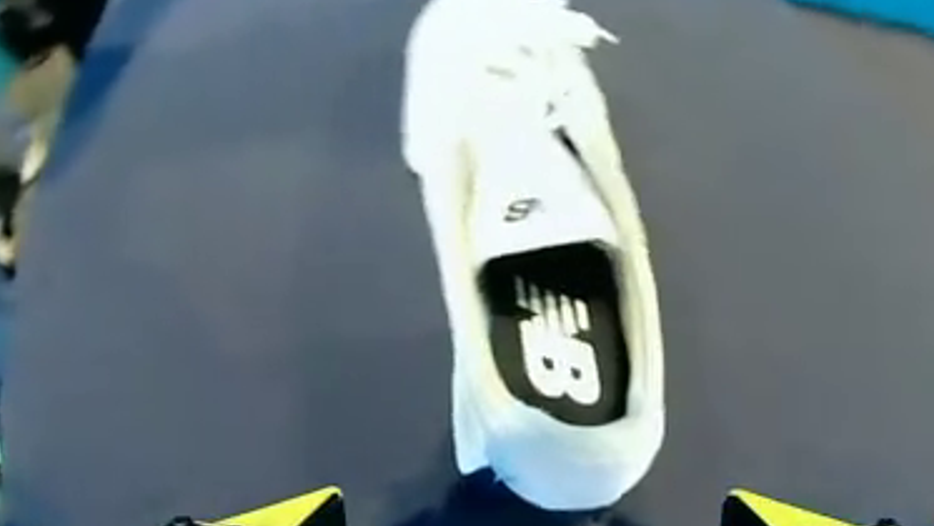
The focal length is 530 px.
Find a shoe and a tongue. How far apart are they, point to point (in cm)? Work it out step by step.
Shoe: pixel (509, 149), depth ≈ 19.4 cm
Tongue: pixel (537, 204), depth ≈ 18.3 cm
Difference in the image plane ≈ 2.6 cm
Depth difference = 19.4 - 18.3 = 1.1 cm
Distance = sqrt(difference in the image plane^2 + depth difference^2) = sqrt(2.6^2 + 1.1^2) = 2.8 cm
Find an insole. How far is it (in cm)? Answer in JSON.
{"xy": [559, 344], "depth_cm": 22.8}
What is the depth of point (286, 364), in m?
0.257
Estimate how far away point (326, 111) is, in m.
0.301
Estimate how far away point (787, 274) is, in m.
0.283
